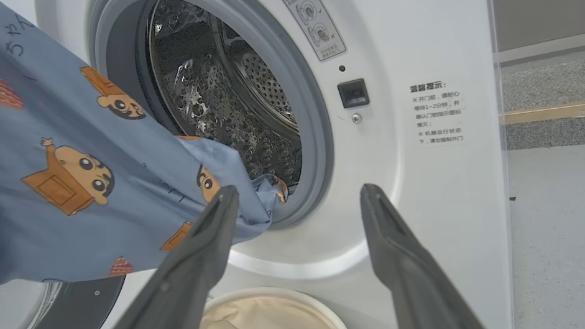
camera distance difference the spot at (x=153, y=82) vs the spot at (x=252, y=4) - 22.9 centimeters
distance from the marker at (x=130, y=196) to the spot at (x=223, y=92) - marker not found
steel drum visible - yes
larger camera distance the spot at (x=16, y=303) or the spot at (x=386, y=70) - the spot at (x=16, y=303)
